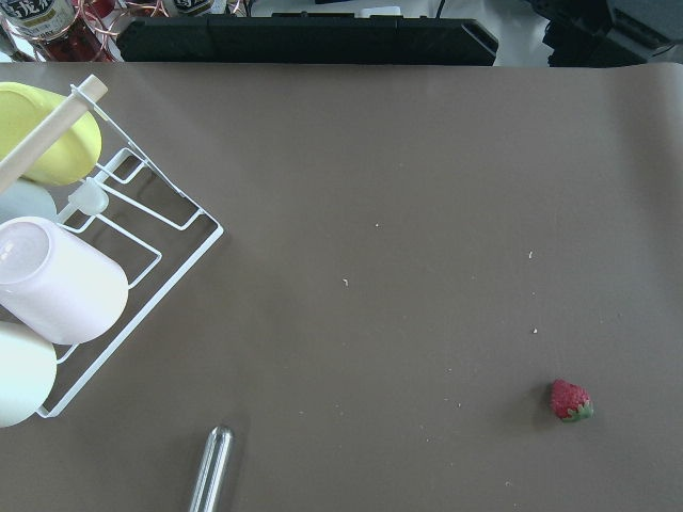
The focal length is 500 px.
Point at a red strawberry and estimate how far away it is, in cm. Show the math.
Pixel: (570, 400)
Endpoints: (572, 384), (572, 421)
Size in the image = 421 - 384 = 37 px
Physical size: about 3.0 cm
Distance from the camera = focal length * physical size / size in the image = 500 * 3.0 / 37 = 40.5 cm
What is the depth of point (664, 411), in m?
0.43
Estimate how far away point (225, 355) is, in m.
0.45
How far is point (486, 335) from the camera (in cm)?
45.2
